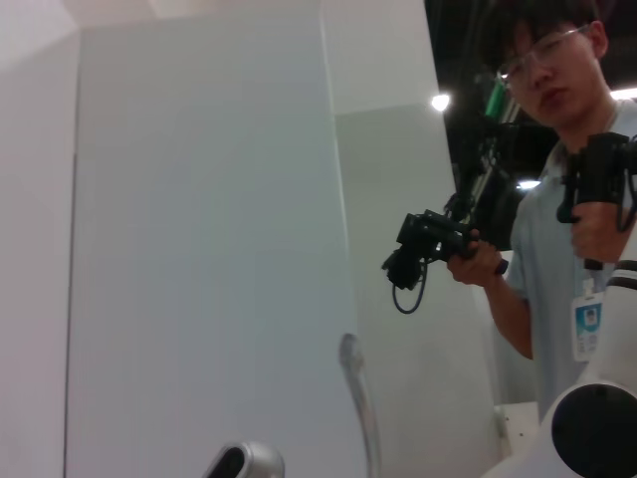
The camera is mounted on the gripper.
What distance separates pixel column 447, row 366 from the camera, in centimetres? 155.7 cm
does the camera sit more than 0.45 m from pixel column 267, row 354 yes
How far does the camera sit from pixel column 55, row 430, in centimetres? 75.4 cm
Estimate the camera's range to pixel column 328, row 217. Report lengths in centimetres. 81.6 cm
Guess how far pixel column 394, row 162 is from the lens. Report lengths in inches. 68.8 in
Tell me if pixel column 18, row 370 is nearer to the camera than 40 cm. no
